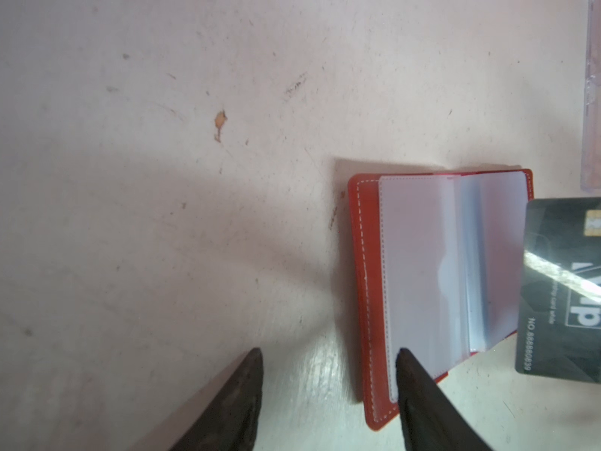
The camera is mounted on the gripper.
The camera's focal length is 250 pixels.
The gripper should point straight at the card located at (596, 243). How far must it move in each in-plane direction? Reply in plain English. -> You'd go 5 in to the right and 1 in up.
